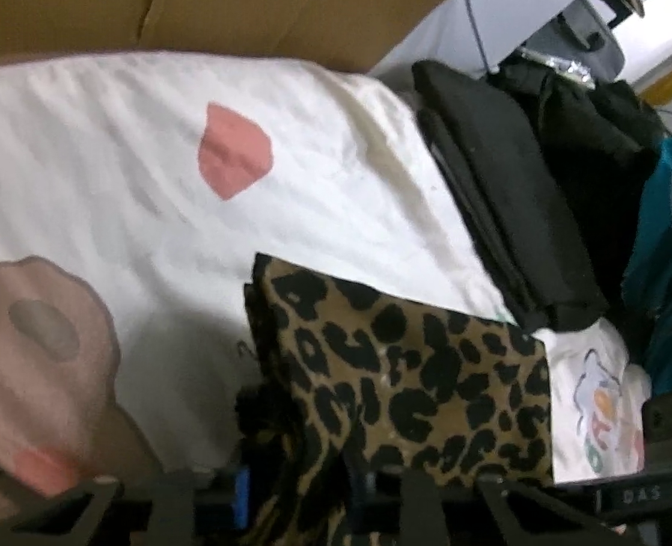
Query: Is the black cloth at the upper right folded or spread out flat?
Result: The black cloth is folded.
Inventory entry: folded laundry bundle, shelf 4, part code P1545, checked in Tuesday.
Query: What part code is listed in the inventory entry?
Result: P1545
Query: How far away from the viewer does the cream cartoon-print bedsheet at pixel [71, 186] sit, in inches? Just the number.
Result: 8.1
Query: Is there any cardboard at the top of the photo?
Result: Yes, at the top left.
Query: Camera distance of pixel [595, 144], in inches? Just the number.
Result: 21.8
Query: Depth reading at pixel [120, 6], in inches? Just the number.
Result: 9.9
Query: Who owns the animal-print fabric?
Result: The photo doesn't show who owns it, so I can't tell.
